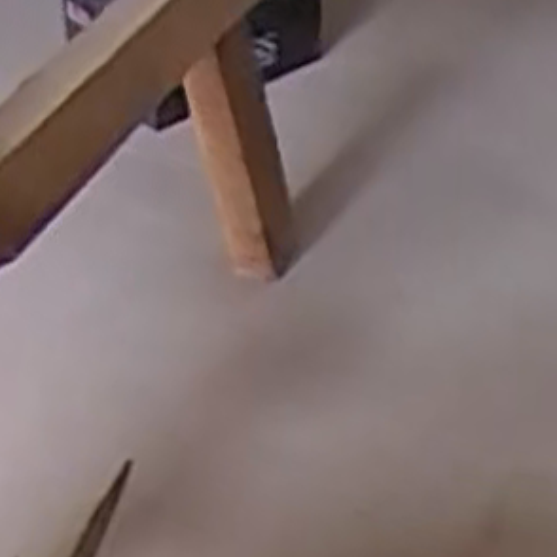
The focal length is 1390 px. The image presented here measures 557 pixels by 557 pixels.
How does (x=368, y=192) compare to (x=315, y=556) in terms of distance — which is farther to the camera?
(x=368, y=192)

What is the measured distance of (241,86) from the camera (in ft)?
3.24

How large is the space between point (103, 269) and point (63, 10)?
32.4 centimetres

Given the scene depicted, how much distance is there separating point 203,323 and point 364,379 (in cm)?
13.5

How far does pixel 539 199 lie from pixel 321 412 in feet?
1.27

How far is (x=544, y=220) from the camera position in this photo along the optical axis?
1.34 metres

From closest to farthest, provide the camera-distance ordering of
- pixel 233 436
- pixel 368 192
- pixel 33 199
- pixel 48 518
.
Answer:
1. pixel 33 199
2. pixel 48 518
3. pixel 233 436
4. pixel 368 192

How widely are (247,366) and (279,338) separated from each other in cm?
3.6

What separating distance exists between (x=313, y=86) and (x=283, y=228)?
405 mm

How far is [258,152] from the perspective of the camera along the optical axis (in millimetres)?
1022

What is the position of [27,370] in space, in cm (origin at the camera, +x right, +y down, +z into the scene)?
(-19.0, 6.9, 104.9)

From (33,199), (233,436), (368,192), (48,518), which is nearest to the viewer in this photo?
(33,199)

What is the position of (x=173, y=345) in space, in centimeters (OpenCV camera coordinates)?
(-8.3, 5.3, 109.5)

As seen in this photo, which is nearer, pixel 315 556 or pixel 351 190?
pixel 315 556

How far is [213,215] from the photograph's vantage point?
1.18m

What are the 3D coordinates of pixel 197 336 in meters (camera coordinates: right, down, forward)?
(-0.064, 0.046, 1.109)

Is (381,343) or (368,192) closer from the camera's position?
(381,343)

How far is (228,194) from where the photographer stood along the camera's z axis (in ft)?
3.52

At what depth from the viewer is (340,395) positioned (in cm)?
109.1

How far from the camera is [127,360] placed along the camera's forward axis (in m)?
1.08

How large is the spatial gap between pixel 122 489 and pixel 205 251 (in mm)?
250

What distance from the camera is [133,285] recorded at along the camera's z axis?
111.5 centimetres

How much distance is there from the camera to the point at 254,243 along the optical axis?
3.605 ft
